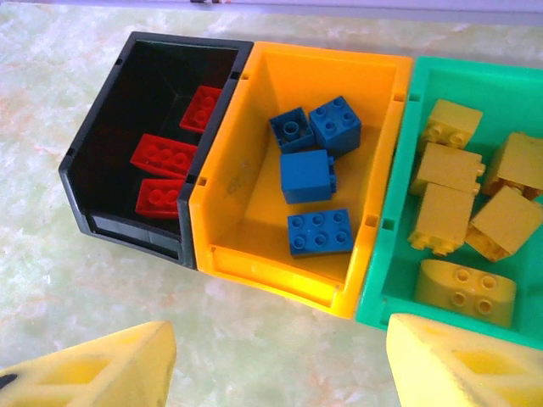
After flipping this image so left swaps with right, is the green bin at (399, 212) on the right or left?
Left.
If someone blew on the green bin at (399, 212) from the side facing away from the middle of the photo, which way would it drift in the image, right or left?
Left.
